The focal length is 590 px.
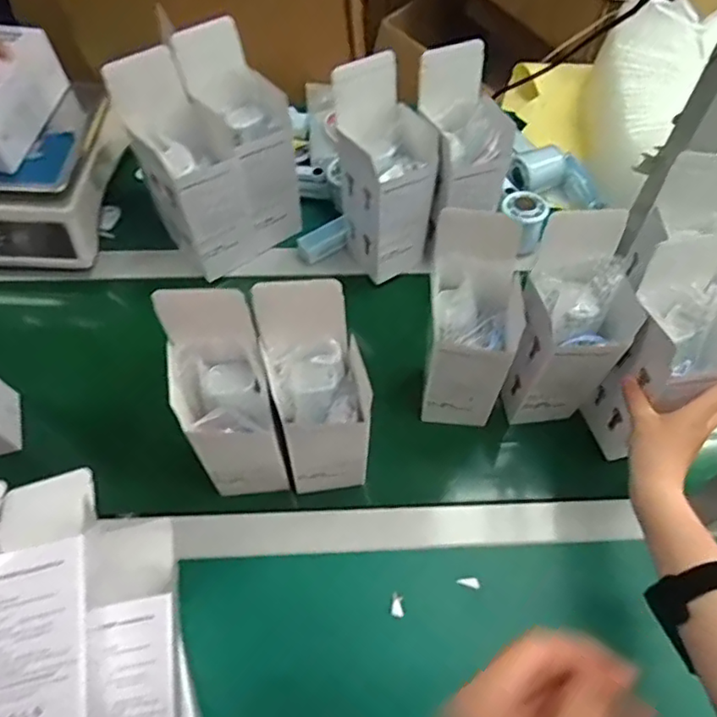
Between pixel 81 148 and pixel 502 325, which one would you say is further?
pixel 81 148

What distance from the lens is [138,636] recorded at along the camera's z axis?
41.3cm

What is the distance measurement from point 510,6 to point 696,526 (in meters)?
1.244

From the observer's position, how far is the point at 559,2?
3.901 ft

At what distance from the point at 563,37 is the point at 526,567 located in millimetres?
1166

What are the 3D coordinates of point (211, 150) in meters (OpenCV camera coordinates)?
(-0.161, -0.228, 0.666)

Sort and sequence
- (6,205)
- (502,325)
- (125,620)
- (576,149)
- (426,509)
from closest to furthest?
(125,620), (502,325), (426,509), (6,205), (576,149)

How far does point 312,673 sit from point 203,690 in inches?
3.76

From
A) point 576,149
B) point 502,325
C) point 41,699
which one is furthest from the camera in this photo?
point 576,149

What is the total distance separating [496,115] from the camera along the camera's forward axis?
624 millimetres

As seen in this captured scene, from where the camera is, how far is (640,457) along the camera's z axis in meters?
0.496

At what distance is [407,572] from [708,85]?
585mm

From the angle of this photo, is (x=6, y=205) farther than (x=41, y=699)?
Yes

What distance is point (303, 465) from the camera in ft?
1.905

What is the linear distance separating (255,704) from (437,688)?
6.37 inches

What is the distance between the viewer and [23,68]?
0.693m

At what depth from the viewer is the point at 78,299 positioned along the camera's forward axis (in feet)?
2.644

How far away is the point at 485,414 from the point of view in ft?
2.020

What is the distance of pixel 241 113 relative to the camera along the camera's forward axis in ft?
2.172

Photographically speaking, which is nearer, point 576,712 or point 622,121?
point 576,712

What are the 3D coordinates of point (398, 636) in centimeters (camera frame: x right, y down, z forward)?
(3.7, 25.9, 54.2)

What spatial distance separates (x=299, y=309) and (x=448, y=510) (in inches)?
11.14

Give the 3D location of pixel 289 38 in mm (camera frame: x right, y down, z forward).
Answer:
(-95, -449, 851)
